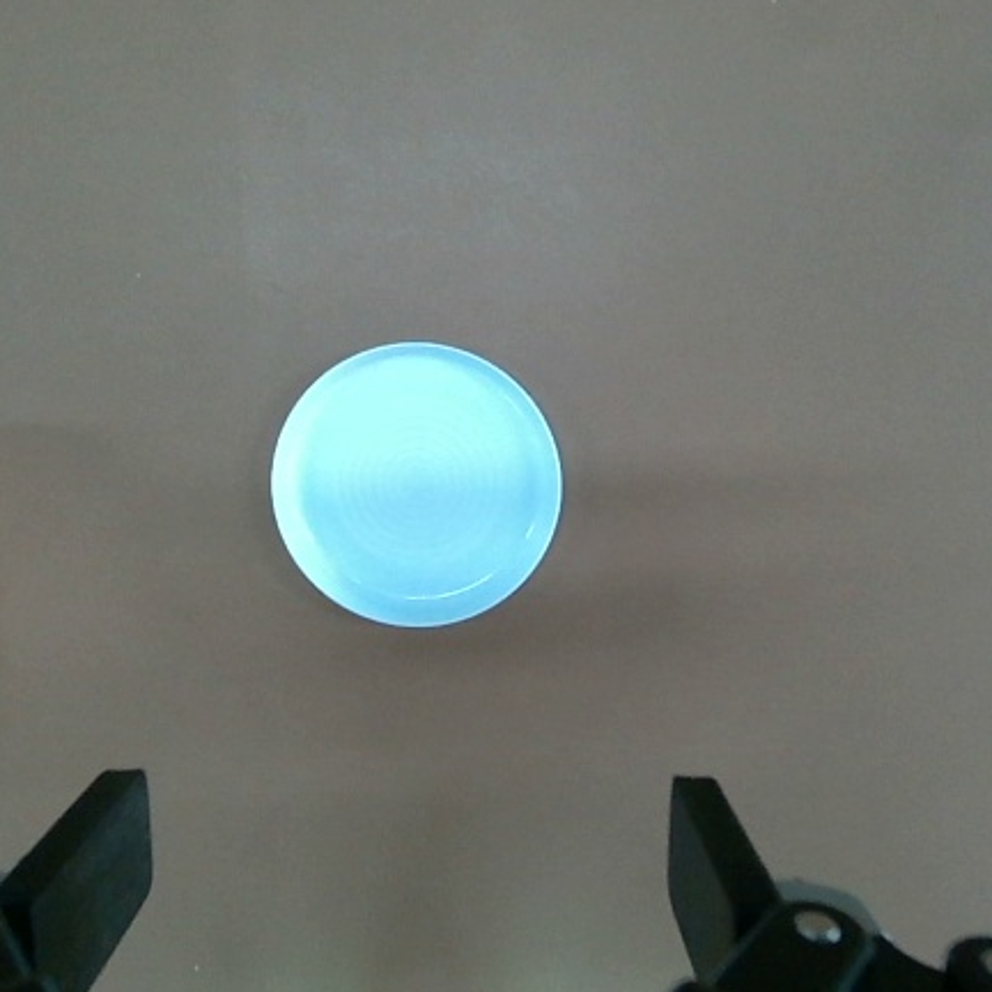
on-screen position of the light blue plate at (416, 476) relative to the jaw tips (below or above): Above
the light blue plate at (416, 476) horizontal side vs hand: Left
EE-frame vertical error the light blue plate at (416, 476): Up 1 cm
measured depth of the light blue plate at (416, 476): 58 cm
